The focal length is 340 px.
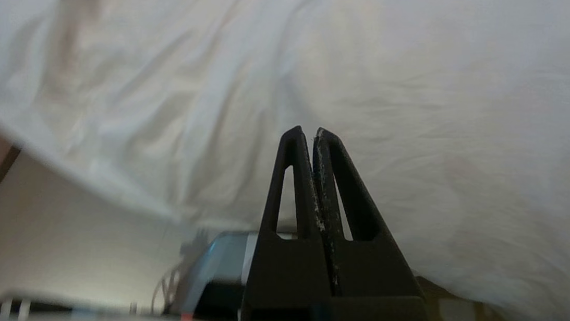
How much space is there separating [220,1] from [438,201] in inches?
15.00

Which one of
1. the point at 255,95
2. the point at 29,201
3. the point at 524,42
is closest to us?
the point at 524,42

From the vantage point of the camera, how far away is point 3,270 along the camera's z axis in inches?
43.62

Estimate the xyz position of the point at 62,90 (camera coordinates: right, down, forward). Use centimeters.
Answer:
(-40.3, -12.7, 60.7)

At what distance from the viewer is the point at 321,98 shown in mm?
314

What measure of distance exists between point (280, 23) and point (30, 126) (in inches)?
18.92

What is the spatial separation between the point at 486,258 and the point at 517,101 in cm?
14.6

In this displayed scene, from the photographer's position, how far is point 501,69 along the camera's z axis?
24.7 cm

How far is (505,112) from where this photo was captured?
0.828 ft

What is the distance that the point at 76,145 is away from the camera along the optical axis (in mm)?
606

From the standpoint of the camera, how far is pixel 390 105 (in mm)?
288

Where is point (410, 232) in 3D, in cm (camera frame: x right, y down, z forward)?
(12.6, 7.2, 33.8)

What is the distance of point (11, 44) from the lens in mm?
532

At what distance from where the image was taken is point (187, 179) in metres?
0.500

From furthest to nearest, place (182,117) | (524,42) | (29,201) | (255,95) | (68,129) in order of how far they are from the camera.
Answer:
1. (29,201)
2. (68,129)
3. (182,117)
4. (255,95)
5. (524,42)

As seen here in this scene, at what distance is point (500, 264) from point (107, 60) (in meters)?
0.619

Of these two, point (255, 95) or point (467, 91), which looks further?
point (255, 95)

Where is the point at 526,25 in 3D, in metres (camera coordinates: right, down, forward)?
(0.175, -0.097, 0.237)

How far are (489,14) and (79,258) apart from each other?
116.2 centimetres

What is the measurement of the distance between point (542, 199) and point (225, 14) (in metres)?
0.411

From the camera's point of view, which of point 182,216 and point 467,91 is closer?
point 467,91

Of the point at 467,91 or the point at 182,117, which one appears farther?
the point at 182,117

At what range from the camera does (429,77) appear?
27.0cm
